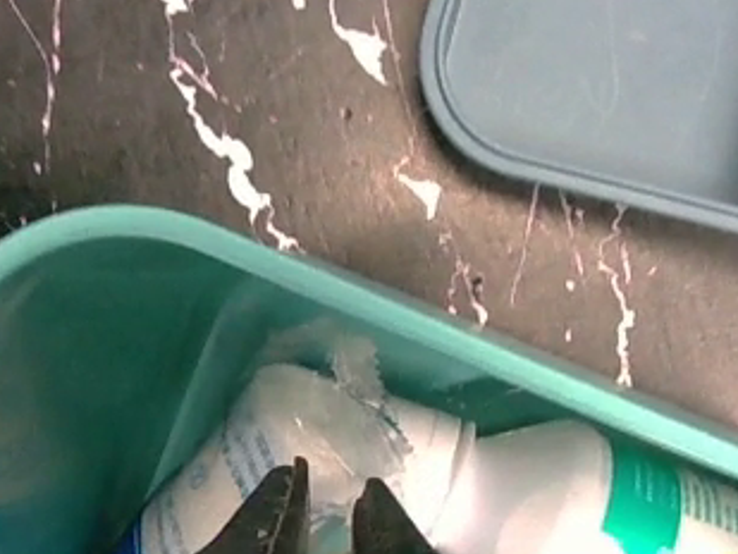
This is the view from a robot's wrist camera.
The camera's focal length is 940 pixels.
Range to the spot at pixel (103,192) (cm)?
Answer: Approx. 21.8cm
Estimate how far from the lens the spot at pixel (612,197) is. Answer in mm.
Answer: Approx. 187mm
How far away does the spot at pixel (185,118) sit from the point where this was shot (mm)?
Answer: Approx. 217mm
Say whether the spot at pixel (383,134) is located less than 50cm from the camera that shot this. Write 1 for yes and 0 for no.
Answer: 1
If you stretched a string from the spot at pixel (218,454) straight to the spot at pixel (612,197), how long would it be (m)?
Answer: Approx. 0.091m
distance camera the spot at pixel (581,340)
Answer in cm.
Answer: Approx. 21.4cm
